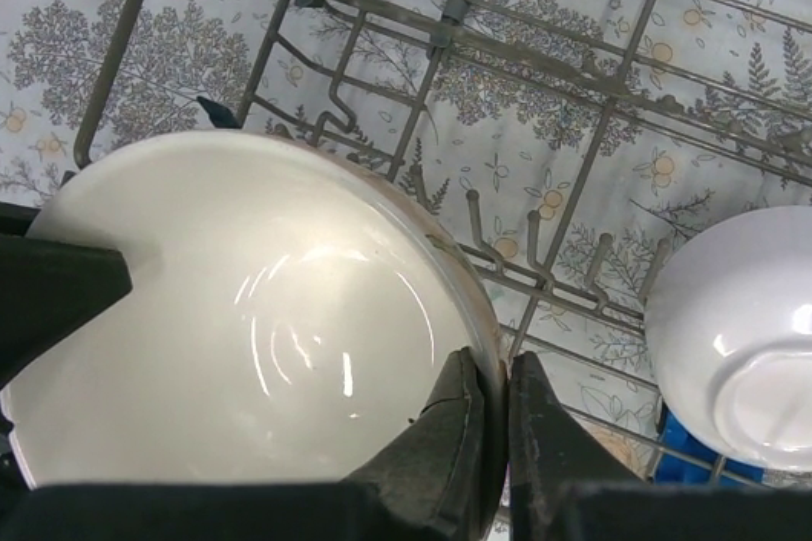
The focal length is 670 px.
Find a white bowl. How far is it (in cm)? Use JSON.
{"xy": [789, 311], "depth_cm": 22.2}
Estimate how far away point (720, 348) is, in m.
0.231
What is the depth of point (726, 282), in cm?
23.2
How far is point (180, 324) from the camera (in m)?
0.170
